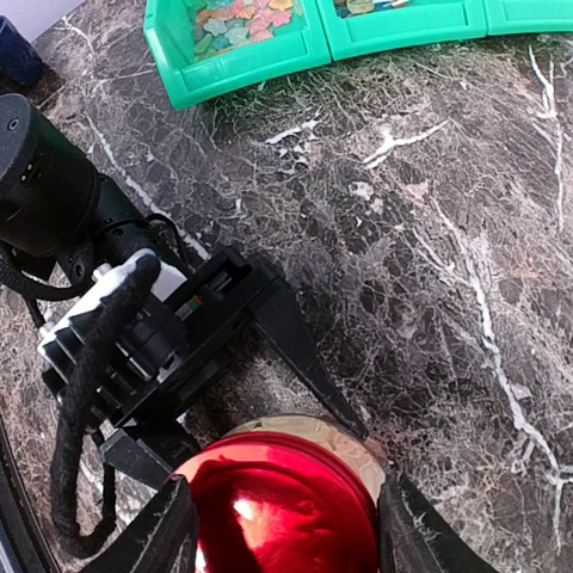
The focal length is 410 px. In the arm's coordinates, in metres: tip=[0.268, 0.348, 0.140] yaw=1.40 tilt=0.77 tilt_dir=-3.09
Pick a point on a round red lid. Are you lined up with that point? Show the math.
Round red lid: at (278, 507)
Where the gripper would land if it went straight down: (286, 494)
Gap right in the picture ≈ 0.000 m
Gap up in the picture ≈ -0.003 m
Picture right, in the arm's axes = (cos(yaw), sin(yaw)) = (cos(1.40), sin(1.40)) = (0.170, 0.985)
Picture up, in the arm's axes = (-sin(yaw), cos(yaw)) = (-0.985, 0.170)
Move = gap right × picture right + gap up × picture up = 0.000 × (0.170, 0.985) + (-0.003) × (-0.985, 0.170) = (0.003, -0.001) m
Target = tip + move = (0.268, 0.348) + (0.003, -0.001) = (0.271, 0.347) m
Distance to move = √(0.003² + (-0.001)²) = 0.003 m
Lined up (within 0.02 m)? 0.003 < 0.02, so yes
